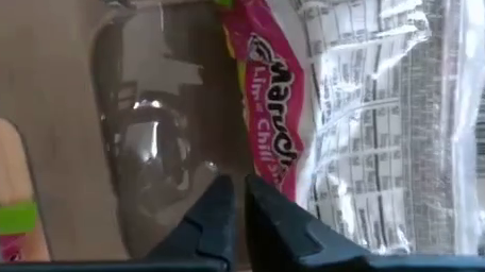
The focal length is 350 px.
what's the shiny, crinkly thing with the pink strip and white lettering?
a maruchan lime chili packet
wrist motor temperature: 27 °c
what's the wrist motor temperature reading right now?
27 °c
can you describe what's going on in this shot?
a crinkly packet with a pink maruchan label and a clear, printed side fills the right part of the view. to its left is a smooth, shiny brownish-grey surface with bright reflections, and part of something peach, green and pink shows at the left edge. the dark gripper pokes in from the bottom.
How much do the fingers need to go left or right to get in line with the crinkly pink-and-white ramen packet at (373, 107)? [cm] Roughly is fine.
5 to the right
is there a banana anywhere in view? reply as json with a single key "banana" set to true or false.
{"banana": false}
